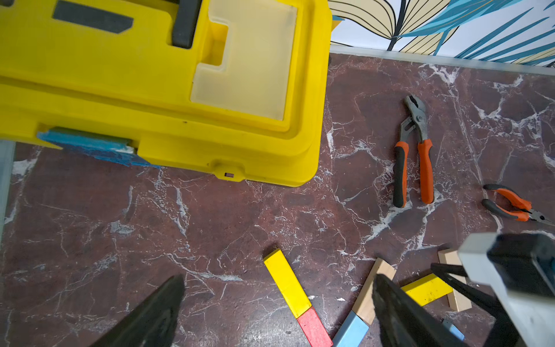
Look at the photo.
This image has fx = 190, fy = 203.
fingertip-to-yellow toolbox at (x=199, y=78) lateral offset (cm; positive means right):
-5.6
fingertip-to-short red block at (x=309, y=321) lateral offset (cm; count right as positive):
4.8
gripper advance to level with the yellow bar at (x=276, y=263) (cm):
13.9
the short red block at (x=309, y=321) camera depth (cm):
28.5
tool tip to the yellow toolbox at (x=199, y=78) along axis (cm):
9.2
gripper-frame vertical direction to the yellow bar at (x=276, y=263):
down
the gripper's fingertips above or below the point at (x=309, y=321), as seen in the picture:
above
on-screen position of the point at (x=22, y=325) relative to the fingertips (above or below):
below
